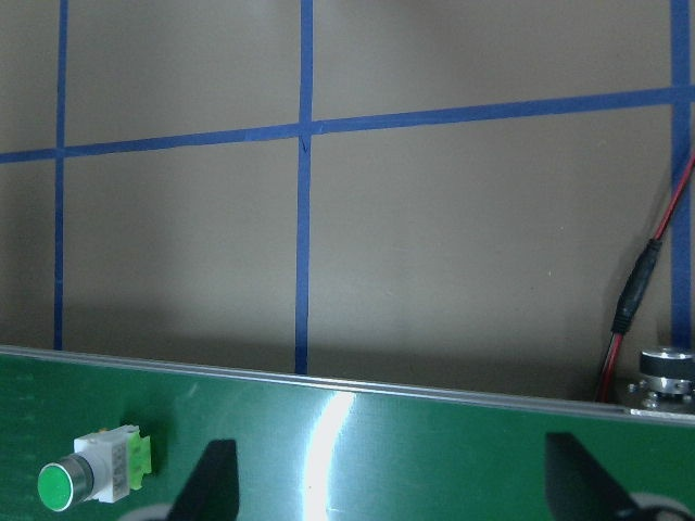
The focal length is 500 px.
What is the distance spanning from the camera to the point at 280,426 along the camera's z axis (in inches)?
12.17

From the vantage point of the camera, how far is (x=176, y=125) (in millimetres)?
417

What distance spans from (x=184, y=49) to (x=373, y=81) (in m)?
0.171

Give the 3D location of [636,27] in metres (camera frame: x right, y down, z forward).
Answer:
(0.174, -0.142, 0.306)

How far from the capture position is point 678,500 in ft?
0.772

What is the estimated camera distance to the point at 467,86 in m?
0.339

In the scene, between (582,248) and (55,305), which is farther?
(55,305)

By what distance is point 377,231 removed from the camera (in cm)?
35.7

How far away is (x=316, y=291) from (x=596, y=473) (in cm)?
26.7

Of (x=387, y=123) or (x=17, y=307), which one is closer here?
(x=387, y=123)

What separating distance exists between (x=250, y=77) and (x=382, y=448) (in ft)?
0.952

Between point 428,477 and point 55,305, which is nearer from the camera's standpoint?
point 428,477

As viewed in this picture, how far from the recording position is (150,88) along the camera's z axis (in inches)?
16.81

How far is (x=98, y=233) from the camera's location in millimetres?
442

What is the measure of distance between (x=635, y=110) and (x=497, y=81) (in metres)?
0.085

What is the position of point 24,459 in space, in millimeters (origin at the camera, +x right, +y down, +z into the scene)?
(-240, 147, 366)

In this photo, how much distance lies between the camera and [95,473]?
1.016 ft
